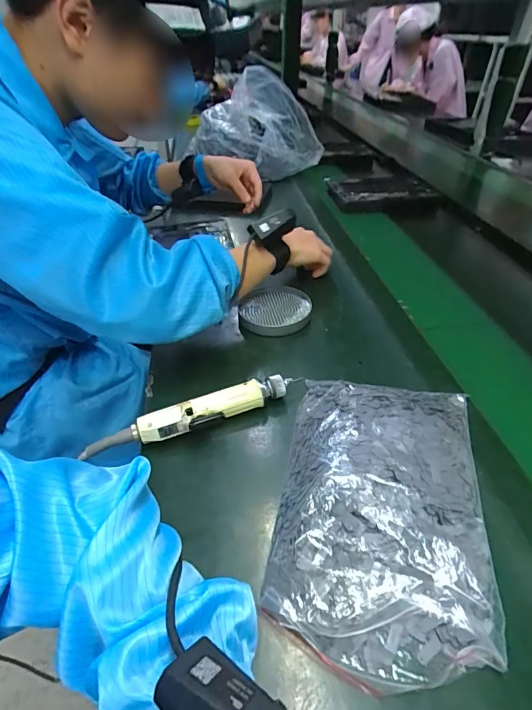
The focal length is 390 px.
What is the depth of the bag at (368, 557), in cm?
36.9
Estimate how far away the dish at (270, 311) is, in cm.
62.5
